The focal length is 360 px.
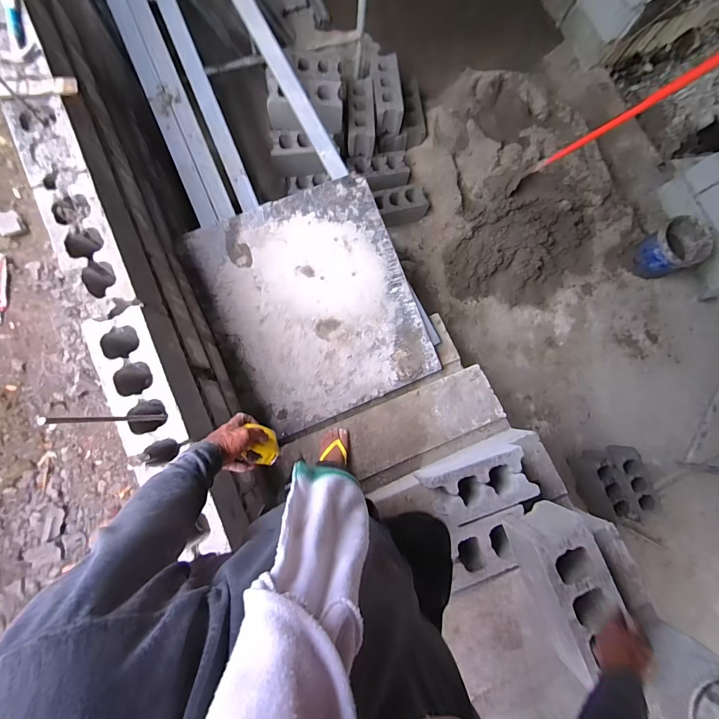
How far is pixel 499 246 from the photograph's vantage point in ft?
8.58

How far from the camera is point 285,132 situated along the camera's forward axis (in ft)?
7.38

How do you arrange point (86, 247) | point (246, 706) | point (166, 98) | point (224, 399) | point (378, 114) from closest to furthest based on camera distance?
point (246, 706), point (86, 247), point (224, 399), point (166, 98), point (378, 114)

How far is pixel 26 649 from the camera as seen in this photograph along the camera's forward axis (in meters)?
0.15

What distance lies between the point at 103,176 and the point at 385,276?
44.50 inches

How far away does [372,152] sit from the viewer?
2.50 meters

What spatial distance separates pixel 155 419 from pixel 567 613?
1.18m

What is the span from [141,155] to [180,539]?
91.94 inches

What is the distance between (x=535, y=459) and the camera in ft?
4.66

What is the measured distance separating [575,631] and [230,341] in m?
1.57

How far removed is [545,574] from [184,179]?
2.07m

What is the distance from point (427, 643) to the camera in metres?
0.33

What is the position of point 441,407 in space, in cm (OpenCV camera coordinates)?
(35.5, 20.8, 158.2)

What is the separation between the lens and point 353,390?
5.790 feet

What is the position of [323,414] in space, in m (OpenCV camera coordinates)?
(-0.173, 0.265, 1.747)

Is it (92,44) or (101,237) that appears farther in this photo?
(92,44)

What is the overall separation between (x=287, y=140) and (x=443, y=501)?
7.359 feet

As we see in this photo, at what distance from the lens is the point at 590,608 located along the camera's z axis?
93.7 cm

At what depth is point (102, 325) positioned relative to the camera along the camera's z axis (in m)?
0.98

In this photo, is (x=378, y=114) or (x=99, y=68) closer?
(x=99, y=68)

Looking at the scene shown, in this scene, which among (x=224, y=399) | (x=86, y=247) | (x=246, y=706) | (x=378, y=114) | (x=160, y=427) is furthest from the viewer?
(x=378, y=114)

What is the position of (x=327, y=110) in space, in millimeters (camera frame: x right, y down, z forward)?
(-188, -1476, 2159)
